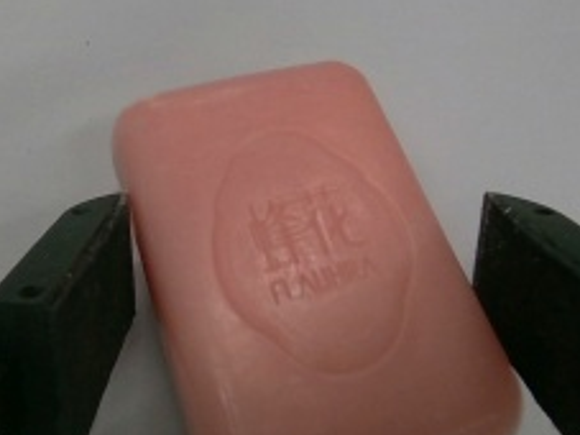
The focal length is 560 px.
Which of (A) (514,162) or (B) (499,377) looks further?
(A) (514,162)

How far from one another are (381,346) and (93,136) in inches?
3.29

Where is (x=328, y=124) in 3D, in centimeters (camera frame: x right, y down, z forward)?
(0.7, -1.8, 10.7)

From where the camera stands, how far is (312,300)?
86 mm

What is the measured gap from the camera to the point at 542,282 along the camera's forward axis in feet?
0.26

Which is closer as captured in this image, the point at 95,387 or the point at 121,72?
the point at 95,387

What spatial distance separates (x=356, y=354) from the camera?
78 millimetres

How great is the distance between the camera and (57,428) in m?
0.07

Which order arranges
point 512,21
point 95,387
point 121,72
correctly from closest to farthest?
point 95,387 → point 121,72 → point 512,21

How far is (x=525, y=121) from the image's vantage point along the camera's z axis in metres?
0.15

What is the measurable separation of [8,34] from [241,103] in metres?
0.07

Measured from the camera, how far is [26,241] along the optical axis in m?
0.11

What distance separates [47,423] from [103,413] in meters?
0.04

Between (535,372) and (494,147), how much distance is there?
0.07m

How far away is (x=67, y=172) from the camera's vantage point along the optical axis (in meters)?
0.12

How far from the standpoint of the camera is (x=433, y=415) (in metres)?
0.09

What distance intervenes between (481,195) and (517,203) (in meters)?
0.05

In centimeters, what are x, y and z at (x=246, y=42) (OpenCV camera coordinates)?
(-1.2, -4.7, 14.6)

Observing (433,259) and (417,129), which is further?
(417,129)

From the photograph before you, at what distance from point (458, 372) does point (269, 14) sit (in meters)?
0.11

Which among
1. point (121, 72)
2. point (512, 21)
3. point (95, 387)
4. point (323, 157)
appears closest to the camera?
point (95, 387)

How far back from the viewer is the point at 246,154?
10.1cm

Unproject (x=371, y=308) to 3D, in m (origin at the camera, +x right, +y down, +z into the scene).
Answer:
(0.012, 0.014, 0.088)
